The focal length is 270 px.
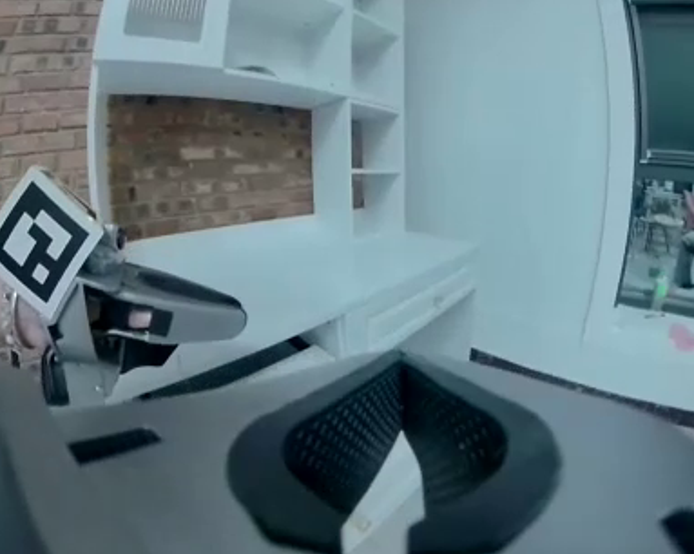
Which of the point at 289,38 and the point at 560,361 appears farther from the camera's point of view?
the point at 560,361

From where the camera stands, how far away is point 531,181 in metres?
0.864

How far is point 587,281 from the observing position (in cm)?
80.9

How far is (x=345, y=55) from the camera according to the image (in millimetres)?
715

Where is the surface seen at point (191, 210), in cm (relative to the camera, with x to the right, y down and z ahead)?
(-52.2, -19.8, 86.8)

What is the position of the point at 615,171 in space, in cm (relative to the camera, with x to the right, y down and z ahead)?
(91.8, -33.6, 61.1)

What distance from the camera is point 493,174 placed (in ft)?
3.200

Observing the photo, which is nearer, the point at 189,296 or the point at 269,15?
the point at 189,296

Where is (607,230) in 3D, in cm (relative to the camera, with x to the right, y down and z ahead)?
(92.5, -12.8, 69.4)

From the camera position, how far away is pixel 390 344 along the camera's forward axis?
0.635m

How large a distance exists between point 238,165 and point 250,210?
0.168m

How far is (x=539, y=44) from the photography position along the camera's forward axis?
2.087 feet

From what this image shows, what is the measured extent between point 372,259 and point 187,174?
65.7 centimetres

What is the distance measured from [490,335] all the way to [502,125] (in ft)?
3.228

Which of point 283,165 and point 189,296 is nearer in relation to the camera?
point 189,296

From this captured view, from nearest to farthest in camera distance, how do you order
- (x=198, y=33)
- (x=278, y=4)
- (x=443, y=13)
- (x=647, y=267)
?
(x=198, y=33), (x=278, y=4), (x=647, y=267), (x=443, y=13)

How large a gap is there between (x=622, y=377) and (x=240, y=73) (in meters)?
1.676

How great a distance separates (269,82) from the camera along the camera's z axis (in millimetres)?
638

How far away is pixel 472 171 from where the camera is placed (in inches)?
41.18

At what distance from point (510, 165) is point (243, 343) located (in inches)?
42.84

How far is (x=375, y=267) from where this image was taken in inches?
27.44

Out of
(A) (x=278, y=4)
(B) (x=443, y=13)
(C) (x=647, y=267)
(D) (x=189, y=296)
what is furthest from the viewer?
(B) (x=443, y=13)

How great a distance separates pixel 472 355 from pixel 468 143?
1.063 meters
